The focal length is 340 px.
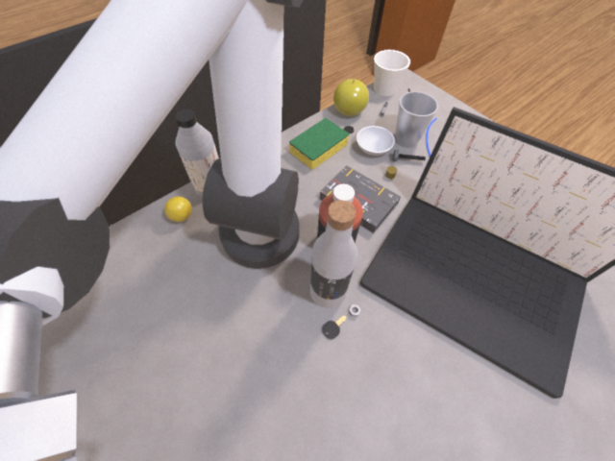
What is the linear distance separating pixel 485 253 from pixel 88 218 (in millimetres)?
589

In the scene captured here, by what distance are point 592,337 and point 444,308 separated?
23.3cm

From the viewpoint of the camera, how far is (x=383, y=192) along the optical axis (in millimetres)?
644

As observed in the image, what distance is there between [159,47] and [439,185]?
487 mm

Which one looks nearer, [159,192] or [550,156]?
[550,156]

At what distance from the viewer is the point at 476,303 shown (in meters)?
0.541

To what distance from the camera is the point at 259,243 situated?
1.850 feet

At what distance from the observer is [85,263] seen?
0.318 meters

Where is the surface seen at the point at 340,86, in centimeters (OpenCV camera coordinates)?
(7.4, -32.0, 74.8)

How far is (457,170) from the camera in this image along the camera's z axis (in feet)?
1.832

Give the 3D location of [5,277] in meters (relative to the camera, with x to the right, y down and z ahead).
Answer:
(-0.220, 0.034, 0.245)

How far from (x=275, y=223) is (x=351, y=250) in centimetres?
12.0

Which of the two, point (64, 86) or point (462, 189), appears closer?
point (64, 86)

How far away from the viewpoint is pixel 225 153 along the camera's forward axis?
1.430 ft

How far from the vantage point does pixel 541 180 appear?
0.494m

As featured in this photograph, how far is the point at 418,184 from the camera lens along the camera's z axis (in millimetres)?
623

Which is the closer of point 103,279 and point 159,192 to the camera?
point 103,279

